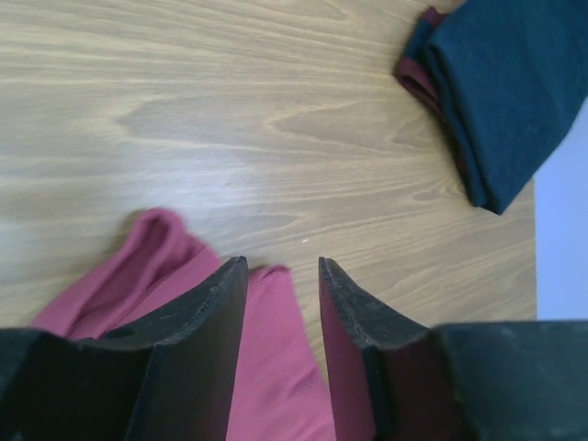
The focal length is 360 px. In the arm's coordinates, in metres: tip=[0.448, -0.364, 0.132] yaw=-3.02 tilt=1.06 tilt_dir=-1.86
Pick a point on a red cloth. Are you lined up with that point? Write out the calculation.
Red cloth: at (280, 395)
Where the gripper would land if lowered straight down: (199, 257)
Error right in the picture ~ 0.069 m
Error up in the picture ~ -0.109 m
Picture right, in the arm's axes = (cos(yaw), sin(yaw)) = (cos(-3.02), sin(-3.02)) = (-0.993, -0.121)
Picture up, in the arm's axes = (-sin(yaw), cos(yaw)) = (0.121, -0.993)
Move = error right * picture right + error up * picture up = 0.069 * (-0.993, -0.121) + (-0.109) * (0.121, -0.993) = (-0.082, 0.100) m
Goal = tip + move = (0.448, -0.364) + (-0.082, 0.100) = (0.366, -0.264) m
Length of the move = sqrt((-0.082)**2 + 0.100**2) = 0.129 m
Lined up (within 0.02 m)? 0.129 >= 0.02, so no
